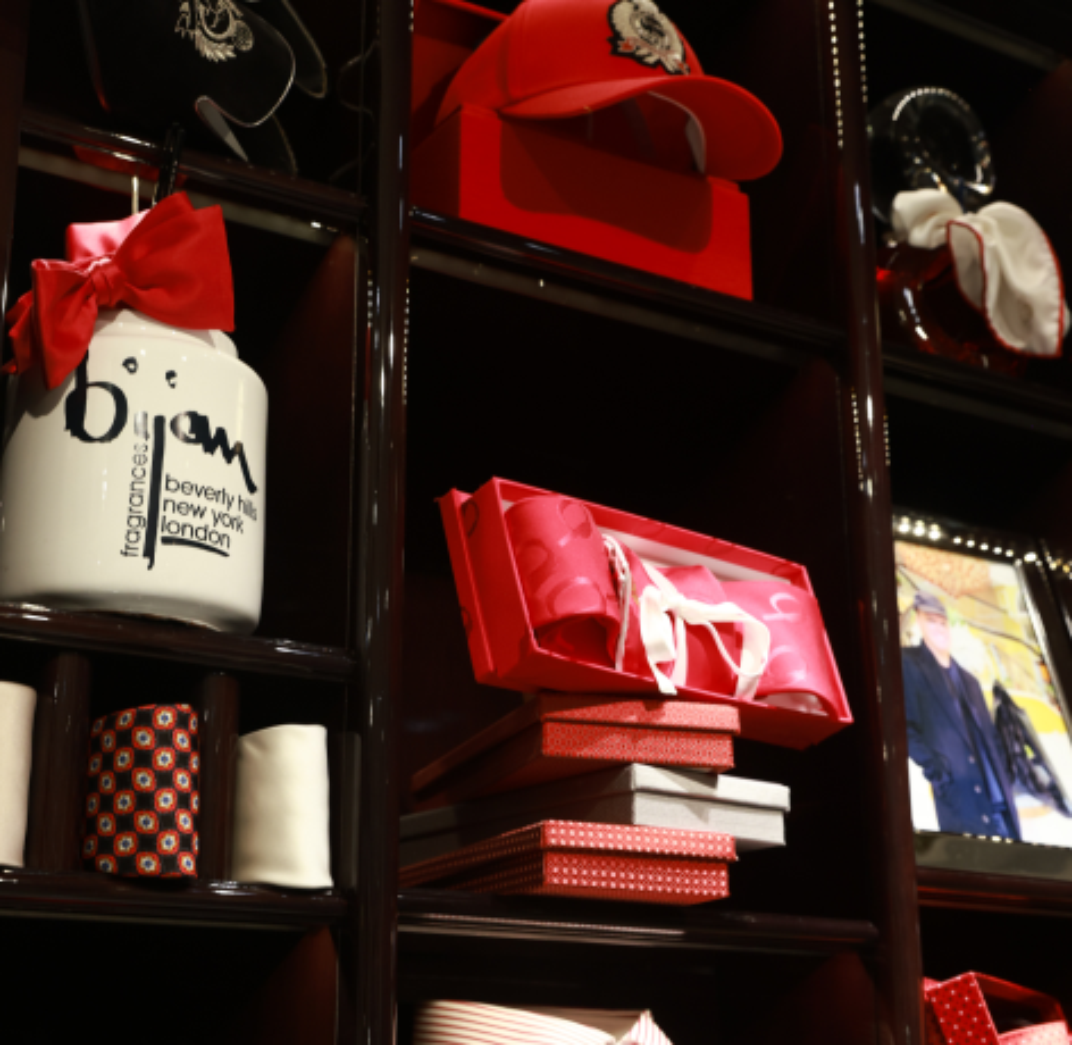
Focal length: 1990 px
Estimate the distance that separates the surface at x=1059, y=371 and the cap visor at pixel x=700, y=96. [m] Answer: 0.61 m
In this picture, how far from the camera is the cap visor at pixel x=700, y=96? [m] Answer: 1.62 m
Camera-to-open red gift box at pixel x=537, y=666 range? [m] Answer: 1.43 m
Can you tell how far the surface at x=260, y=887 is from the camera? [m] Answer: 1.33 m
